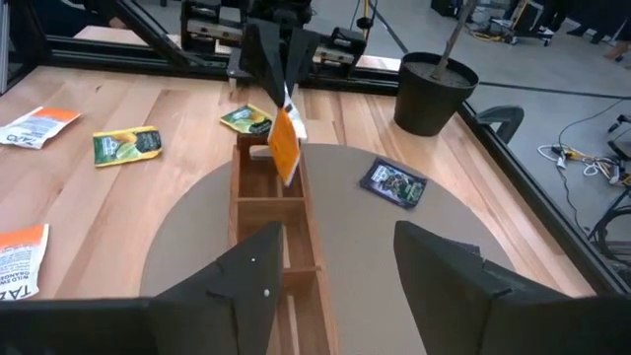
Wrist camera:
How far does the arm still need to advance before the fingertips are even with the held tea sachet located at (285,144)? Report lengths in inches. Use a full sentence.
The along-axis distance from the fingertips to the held tea sachet located at (285,144) works out to 7 in.
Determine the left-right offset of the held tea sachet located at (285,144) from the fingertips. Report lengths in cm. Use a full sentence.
The side-to-side move that centers the gripper on the held tea sachet located at (285,144) is 4 cm left.
